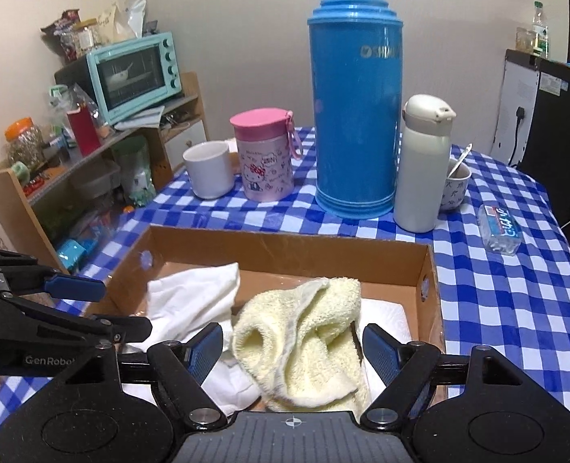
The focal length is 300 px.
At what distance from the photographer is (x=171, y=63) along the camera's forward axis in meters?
1.076

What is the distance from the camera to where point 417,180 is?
14.40 inches

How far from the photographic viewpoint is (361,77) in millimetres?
328

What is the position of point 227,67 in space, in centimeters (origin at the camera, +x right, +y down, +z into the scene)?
(-23.6, -68.1, 110.3)

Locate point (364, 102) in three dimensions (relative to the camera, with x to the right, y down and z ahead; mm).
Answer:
(98, -163, 348)

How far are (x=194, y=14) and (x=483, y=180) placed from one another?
3.926ft

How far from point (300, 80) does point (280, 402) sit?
3.688 feet

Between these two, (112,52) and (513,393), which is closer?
(513,393)

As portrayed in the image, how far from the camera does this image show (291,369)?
0.597 ft

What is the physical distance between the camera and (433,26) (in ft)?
2.494

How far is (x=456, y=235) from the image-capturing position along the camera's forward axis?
0.392m

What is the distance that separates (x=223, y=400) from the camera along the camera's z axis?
224 mm

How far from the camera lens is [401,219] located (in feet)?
1.344

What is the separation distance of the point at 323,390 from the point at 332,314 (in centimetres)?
6.4

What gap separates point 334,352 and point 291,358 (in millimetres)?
63

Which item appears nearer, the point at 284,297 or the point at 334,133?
the point at 284,297

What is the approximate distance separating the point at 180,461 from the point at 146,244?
355 millimetres

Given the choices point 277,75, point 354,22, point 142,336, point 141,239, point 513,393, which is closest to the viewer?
point 513,393

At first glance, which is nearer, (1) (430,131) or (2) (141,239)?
(1) (430,131)

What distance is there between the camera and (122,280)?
31.5cm

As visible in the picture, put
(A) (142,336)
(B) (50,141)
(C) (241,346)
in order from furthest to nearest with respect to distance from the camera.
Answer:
(B) (50,141)
(C) (241,346)
(A) (142,336)

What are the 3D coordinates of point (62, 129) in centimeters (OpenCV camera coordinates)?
(-77.7, -37.7, 80.8)

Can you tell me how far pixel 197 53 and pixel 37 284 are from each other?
1.241 m
